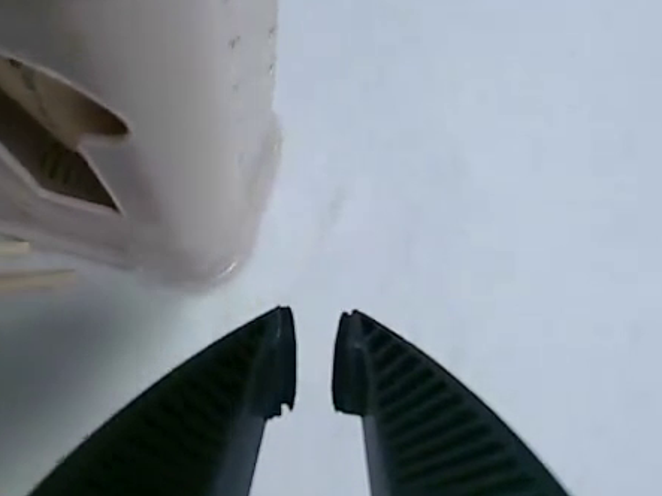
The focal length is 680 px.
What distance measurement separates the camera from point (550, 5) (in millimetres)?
270

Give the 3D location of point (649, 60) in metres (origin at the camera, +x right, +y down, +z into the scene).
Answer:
(0.124, -0.073, 0.267)

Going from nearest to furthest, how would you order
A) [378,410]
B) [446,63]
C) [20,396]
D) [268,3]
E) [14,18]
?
[14,18] < [378,410] < [268,3] < [20,396] < [446,63]

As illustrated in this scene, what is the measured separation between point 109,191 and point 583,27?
202 mm

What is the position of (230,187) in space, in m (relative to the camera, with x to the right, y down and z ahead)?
(-0.026, -0.016, 0.173)

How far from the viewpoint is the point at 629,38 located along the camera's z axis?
0.882 ft

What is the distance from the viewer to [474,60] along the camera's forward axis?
0.260 meters

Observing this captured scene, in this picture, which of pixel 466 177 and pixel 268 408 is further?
pixel 466 177

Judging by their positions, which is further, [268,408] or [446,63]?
[446,63]

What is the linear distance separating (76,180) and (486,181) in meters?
0.144

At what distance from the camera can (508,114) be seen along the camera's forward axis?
10.03 inches

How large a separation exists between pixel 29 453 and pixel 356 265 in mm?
119

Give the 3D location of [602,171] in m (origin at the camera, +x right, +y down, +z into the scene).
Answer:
(0.100, -0.028, 0.251)

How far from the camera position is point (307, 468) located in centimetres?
21.4

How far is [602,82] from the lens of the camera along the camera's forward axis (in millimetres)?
262

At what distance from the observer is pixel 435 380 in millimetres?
114

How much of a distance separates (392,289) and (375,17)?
10.8 centimetres

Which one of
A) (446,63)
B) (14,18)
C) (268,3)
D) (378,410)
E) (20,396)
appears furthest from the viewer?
(446,63)

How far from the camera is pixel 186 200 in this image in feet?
0.511

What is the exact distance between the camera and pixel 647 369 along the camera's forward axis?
9.15 inches

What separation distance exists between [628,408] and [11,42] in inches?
8.38

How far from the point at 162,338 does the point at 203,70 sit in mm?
130
